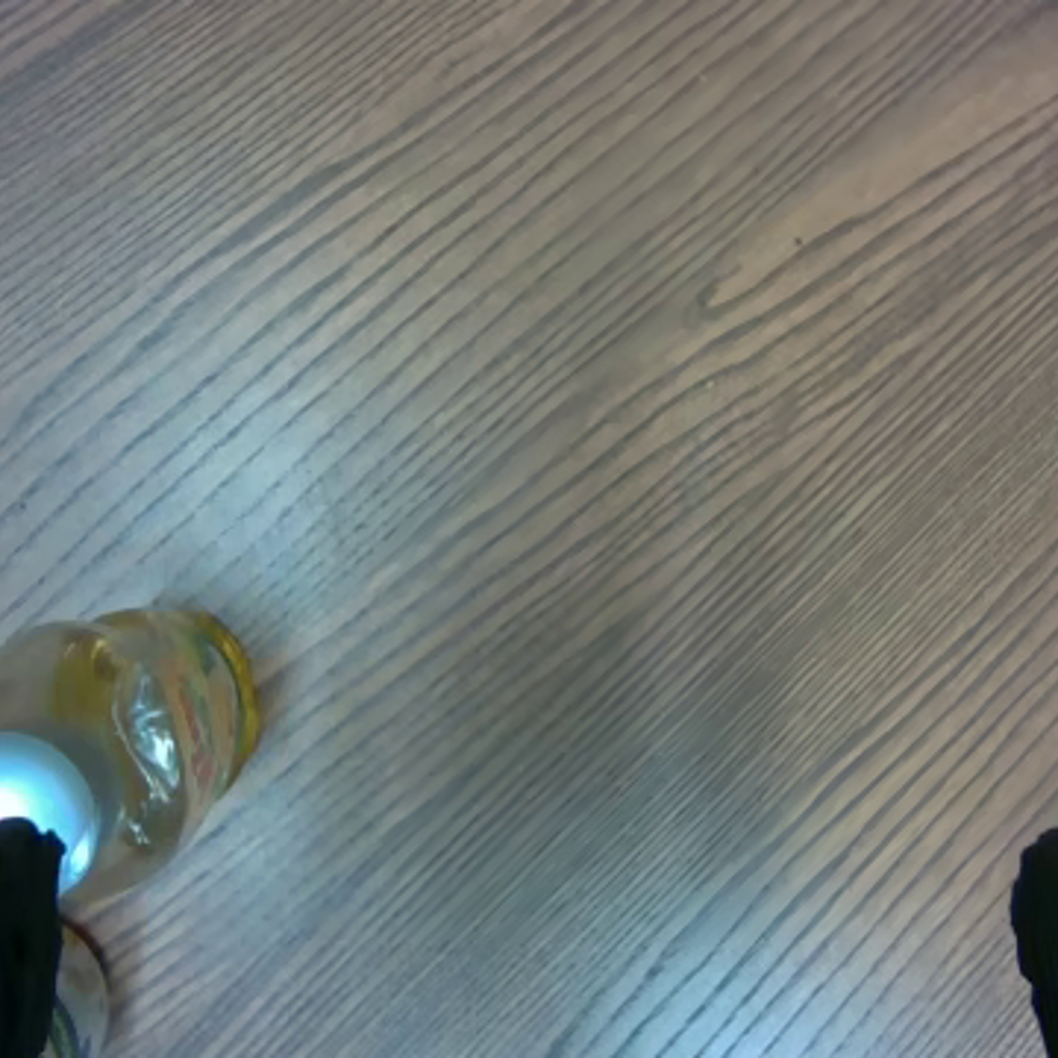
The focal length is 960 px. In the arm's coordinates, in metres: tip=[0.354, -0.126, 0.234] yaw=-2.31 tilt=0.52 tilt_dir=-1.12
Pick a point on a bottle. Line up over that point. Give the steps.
Bottle: pixel (104, 715)
Going straight down, the gripper lands at: (419, 661)
Error right in the picture ~ -0.070 m
Error up in the picture ~ 0.001 m
Picture right, in the arm's axes = (cos(yaw), sin(yaw)) = (cos(-2.31), sin(-2.31)) = (-0.674, -0.739)
Picture up, in the arm's axes = (-sin(yaw), cos(yaw)) = (0.739, -0.674)
Move = error right * picture right + error up * picture up = -0.070 * (-0.674, -0.739) + 0.001 * (0.739, -0.674) = (0.048, 0.051) m
Target = tip + move = (0.354, -0.126) + (0.048, 0.051) = (0.402, -0.075) m
Length of the move = sqrt(0.048**2 + 0.051**2) = 0.070 m
Lined up before the move (within 0.02 m)? 0.070 >= 0.02, so no
